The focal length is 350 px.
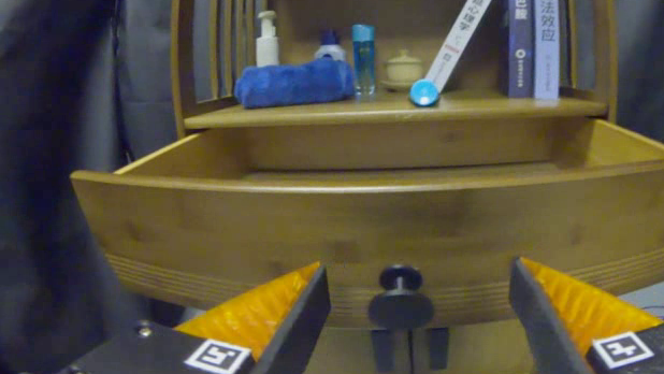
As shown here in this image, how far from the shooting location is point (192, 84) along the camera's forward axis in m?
0.411

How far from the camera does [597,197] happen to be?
172 mm

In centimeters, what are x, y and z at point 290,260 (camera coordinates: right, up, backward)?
(-2.9, -5.6, -23.1)

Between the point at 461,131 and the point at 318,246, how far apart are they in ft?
1.114

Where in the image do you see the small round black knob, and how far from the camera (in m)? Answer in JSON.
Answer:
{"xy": [400, 296], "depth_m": 0.191}

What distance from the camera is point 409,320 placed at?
0.195 meters

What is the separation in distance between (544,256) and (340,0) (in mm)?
648

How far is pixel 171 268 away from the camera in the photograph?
26.6 centimetres

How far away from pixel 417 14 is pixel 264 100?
0.390m

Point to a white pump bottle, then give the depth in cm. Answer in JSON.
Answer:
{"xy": [269, 39], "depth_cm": 58.0}

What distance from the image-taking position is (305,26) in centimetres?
64.4

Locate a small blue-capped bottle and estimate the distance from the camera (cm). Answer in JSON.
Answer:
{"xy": [330, 46], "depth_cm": 60.3}

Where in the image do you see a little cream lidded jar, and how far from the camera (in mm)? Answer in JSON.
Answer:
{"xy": [403, 69], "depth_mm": 558}

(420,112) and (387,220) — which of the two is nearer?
(387,220)

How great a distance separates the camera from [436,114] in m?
0.353

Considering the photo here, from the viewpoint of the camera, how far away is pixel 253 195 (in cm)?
21.2

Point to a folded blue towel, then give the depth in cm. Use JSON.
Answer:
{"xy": [293, 83], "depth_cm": 45.6}

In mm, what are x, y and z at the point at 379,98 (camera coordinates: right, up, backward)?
(69, 151, -506)

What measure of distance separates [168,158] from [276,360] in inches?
12.53

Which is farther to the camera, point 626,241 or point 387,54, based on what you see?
point 387,54

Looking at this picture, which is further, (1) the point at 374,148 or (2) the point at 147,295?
(1) the point at 374,148

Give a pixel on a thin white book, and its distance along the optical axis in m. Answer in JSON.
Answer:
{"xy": [466, 27], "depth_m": 0.451}

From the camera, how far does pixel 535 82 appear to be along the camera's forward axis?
39.2cm
